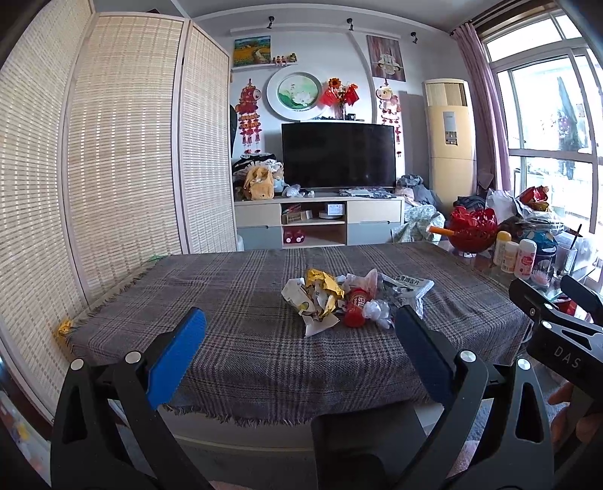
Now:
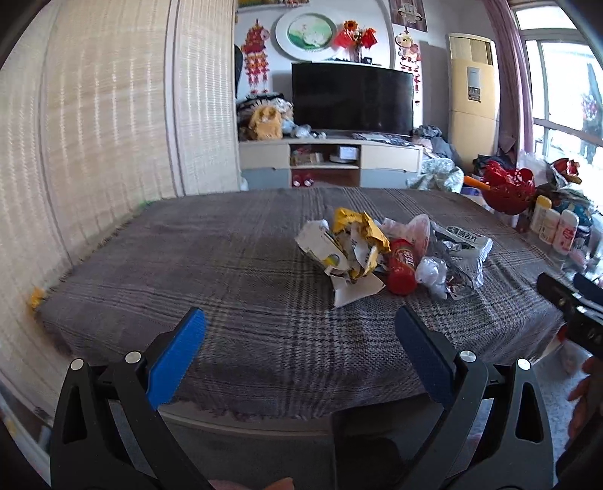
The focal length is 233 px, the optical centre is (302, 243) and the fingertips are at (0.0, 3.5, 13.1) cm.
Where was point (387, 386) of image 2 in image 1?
[346, 391]
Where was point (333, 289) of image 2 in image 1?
[305, 324]
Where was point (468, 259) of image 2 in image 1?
[409, 298]
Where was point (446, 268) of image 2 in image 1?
[389, 307]
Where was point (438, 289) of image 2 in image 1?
[382, 322]
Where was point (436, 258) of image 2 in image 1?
[381, 300]
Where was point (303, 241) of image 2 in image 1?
[286, 294]
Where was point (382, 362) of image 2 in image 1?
[335, 369]
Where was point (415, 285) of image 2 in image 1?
[364, 320]
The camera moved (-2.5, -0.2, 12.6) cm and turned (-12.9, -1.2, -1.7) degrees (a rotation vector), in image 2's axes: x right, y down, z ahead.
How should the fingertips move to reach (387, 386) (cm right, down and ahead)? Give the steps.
In image 1: (346, 391)
Lens distortion: noticeable, but triangulation still works here
With the camera's turn undone = (346, 391) rotated by (12.9, 1.2, 1.7) degrees = (343, 327)
Parallax in y = 327 − 386 = -59 px
Pixels from centre = 327 − 243 = 84 px
Depth = (focal length × move down − pixels from centre × move ahead) ÷ parallax = (233 × (-0.2) − 84 × 12.6) ÷ (-59) = (-46.6 − 1058.4) ÷ (-59) = -1105 ÷ (-59) = 18.7 cm
Right of the camera ≈ 8.4 cm
Down from the camera ≈ 14.1 cm
From the fingertips = (right, down, depth) − fingertips = (8.4, 14.1, 18.7) − (0.0, 3.5, 13.1) = (8.4, 10.6, 5.6) cm
Between the fingers? no
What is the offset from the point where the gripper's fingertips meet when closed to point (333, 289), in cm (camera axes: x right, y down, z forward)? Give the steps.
In image 1: (305, 324)
Lens distortion: small
With the camera's turn undone = (305, 324) rotated by (12.9, 1.2, 1.7) degrees = (308, 269)
Parallax in x = 308 − 333 = -25 px
Pixels from centre = 308 − 302 = 6 px
Depth = (focal length × move right − pixels from centre × move ahead) ÷ parallax = (233 × (-2.5) − 6 × 12.6) ÷ (-25) = (-582.5 − 75.6) ÷ (-25) = -658.1 ÷ (-25) = 26.3 cm
Right of the camera = (x − centre x) × depth ÷ focal length = (333 − 302) × 26.3 ÷ 233 = 3.5 cm
Down from the camera = (y − centre y) × depth ÷ focal length = (289 − 243) × 26.3 ÷ 233 = 5.2 cm
From the fingertips = (right, down, depth) − fingertips = (3.5, 5.2, 26.3) − (0.0, 3.5, 13.1) = (3.5, 1.7, 13.2) cm
Between the fingers? no
